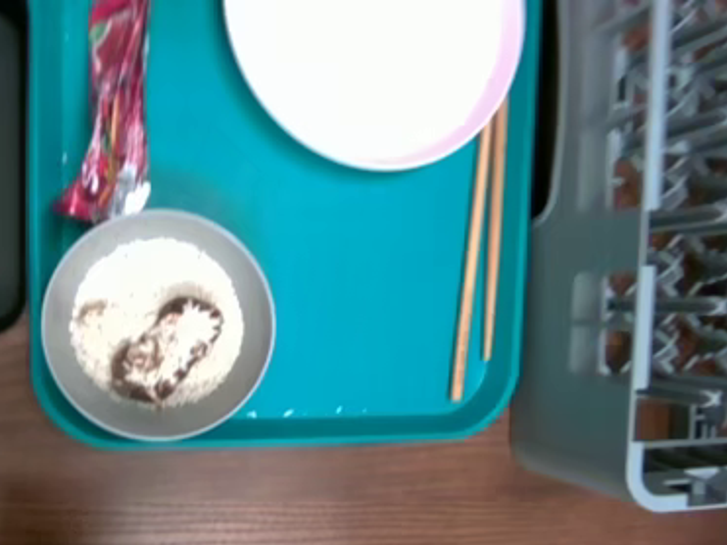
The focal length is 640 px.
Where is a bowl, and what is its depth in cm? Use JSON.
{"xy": [144, 422], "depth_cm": 34.4}
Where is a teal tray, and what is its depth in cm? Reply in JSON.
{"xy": [351, 234], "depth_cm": 39.8}
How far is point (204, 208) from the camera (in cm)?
37.6
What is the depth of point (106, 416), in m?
0.34
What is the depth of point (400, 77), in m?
0.39
